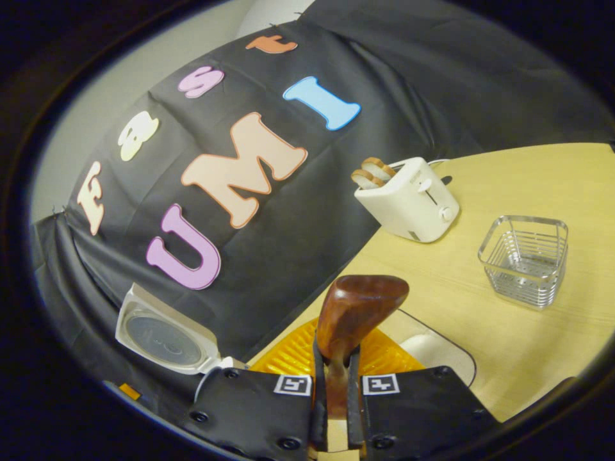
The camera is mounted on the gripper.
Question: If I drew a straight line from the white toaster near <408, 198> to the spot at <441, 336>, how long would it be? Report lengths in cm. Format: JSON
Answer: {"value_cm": 27.0}

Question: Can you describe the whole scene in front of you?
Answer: A light wooden-looking table holds a toaster with bread slices sticking out and a metal wire basket. Behind it, a dark cloth backdrop is decorated with large colourful letters. A glossy brown wooden object is held in the gripper, with something amber-coloured beneath it.

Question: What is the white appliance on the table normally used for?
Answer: Toasting bread

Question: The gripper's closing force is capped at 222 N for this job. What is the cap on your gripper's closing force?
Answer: My gripper's closing force is capped at 222 N.

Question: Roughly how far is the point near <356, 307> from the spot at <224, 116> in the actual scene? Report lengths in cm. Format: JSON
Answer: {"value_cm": 80.6}

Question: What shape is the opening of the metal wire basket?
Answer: The basket's opening is roughly square with rounded corners.

